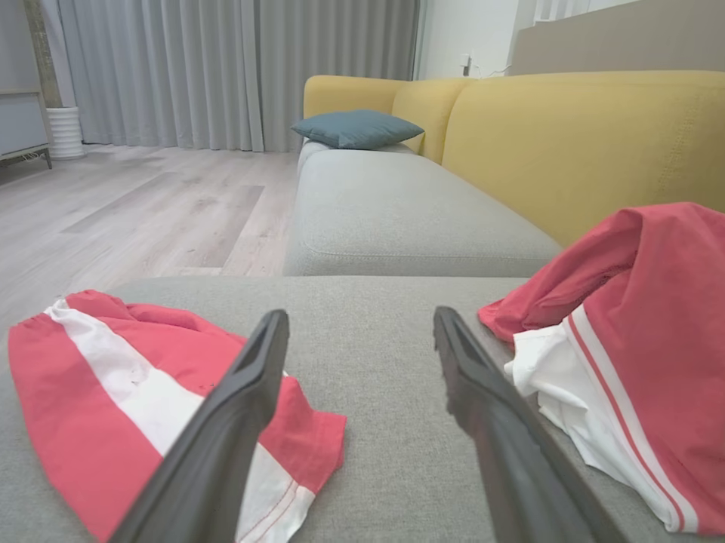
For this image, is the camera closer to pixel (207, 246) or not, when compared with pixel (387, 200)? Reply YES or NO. NO
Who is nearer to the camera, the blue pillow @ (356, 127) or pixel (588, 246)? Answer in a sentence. It's pixel (588, 246).
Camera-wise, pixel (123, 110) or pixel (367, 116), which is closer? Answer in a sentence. That would be pixel (367, 116).
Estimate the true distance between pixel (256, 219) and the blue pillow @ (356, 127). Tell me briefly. Straight line: 0.63 m.
